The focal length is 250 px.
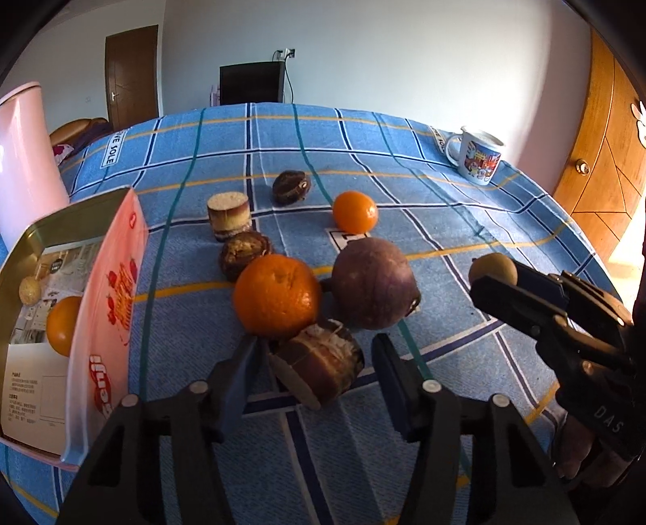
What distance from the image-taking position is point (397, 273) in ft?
0.369

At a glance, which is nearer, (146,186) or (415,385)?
(415,385)

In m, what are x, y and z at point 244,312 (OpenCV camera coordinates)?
(-0.034, 0.018, 0.115)

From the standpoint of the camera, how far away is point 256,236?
156mm

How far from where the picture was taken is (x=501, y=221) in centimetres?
27.9

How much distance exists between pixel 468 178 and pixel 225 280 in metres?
0.467

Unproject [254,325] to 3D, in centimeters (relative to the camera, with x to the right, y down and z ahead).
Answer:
(-2.9, 2.3, 11.3)

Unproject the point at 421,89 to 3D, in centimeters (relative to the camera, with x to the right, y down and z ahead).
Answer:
(52.1, -92.2, 87.4)

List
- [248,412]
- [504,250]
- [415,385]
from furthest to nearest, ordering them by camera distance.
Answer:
[504,250] > [248,412] > [415,385]

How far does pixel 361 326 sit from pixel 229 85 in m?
2.116

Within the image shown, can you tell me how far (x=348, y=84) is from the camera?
42.84 inches

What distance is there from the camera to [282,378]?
104 mm

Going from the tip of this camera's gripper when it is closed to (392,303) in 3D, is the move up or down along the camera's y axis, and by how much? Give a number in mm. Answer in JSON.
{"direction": "up", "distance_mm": 22}

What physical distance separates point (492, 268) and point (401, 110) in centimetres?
130.4

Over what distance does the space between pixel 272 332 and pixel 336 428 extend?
0.181ft

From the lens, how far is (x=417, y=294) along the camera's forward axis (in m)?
0.117

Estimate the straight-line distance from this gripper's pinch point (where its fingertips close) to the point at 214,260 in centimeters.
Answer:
9.2

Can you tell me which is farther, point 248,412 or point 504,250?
point 504,250

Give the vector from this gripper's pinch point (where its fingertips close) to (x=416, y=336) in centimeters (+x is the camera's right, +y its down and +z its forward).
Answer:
(6.2, 0.2, 1.0)

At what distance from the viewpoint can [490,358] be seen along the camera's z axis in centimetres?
13.1

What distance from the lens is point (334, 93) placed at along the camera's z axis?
1176mm

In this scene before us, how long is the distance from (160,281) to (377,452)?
0.167 m

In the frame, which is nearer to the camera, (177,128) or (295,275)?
(295,275)

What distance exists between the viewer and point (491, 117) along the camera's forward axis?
0.733 metres

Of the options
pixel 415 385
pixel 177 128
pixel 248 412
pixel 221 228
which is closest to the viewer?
pixel 415 385

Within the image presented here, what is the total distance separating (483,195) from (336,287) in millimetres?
386

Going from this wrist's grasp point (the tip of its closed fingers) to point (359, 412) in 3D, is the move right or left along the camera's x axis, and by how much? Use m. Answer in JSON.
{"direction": "right", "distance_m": 0.021}
